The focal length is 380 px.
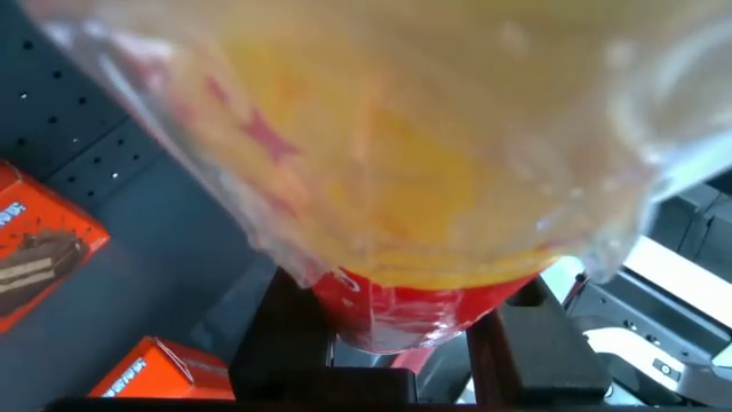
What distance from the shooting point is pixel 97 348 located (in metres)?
0.263

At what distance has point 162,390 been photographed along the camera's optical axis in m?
0.178

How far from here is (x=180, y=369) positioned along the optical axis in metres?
0.184

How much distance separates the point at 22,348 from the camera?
0.856 feet

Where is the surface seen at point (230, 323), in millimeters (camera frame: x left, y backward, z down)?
(102, -276, 83)

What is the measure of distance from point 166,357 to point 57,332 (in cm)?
15.1

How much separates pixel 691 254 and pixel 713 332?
0.083 m

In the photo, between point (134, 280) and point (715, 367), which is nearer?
point (134, 280)

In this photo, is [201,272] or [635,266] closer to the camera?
[201,272]

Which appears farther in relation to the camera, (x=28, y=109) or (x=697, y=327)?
(x=697, y=327)

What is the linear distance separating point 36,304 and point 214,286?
133 millimetres

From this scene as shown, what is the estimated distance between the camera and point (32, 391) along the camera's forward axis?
0.813 ft

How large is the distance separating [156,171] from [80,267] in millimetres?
101

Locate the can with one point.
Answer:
(423, 172)

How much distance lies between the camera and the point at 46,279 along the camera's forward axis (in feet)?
0.902

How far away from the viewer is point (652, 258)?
1.348ft

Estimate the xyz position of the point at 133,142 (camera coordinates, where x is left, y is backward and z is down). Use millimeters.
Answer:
(206, -323, -62)

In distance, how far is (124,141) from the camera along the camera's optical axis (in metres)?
0.317
